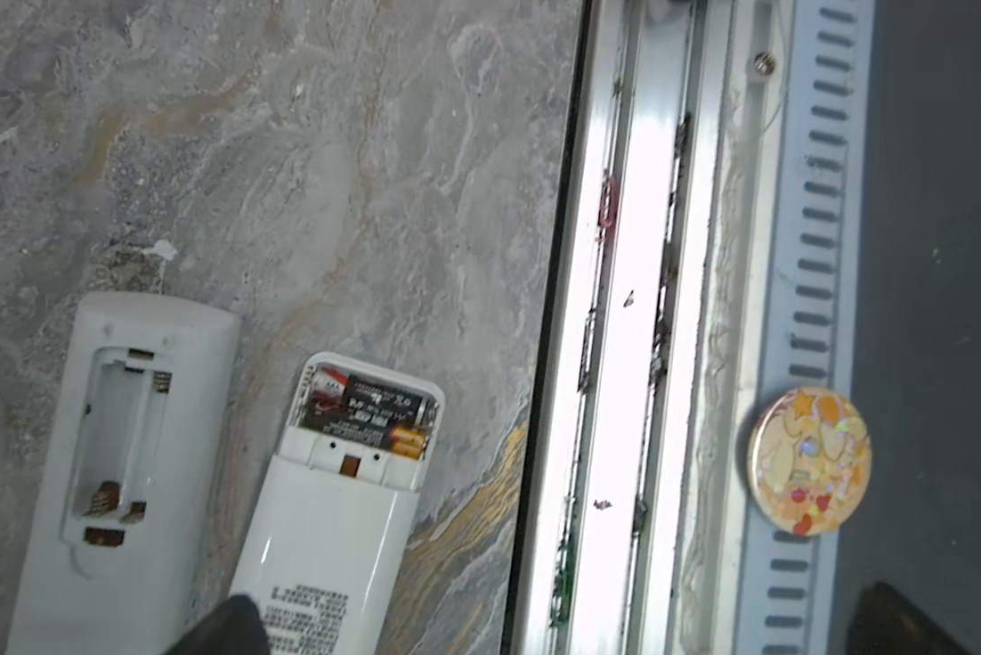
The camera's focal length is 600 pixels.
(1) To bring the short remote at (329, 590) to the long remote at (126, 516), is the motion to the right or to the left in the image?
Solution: Left.
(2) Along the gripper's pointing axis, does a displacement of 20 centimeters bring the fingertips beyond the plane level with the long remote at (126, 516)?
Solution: Yep.
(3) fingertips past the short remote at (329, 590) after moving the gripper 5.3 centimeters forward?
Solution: Nope.
